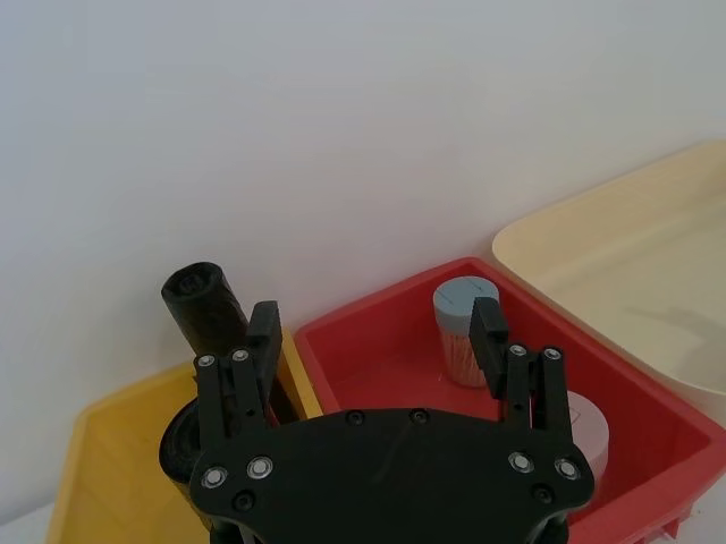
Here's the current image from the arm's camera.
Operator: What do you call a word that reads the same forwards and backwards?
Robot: A palindrome
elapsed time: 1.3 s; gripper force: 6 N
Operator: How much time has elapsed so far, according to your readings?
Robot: The elapsed time is 1.3 s.
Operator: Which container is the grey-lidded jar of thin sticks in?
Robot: In the red bin
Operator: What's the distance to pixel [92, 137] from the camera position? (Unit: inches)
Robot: 11.1 inches
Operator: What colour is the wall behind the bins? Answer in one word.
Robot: White
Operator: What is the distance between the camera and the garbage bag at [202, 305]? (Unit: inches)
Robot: 11.4 inches
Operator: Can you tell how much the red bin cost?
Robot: No, I can't tell its price from the photo.
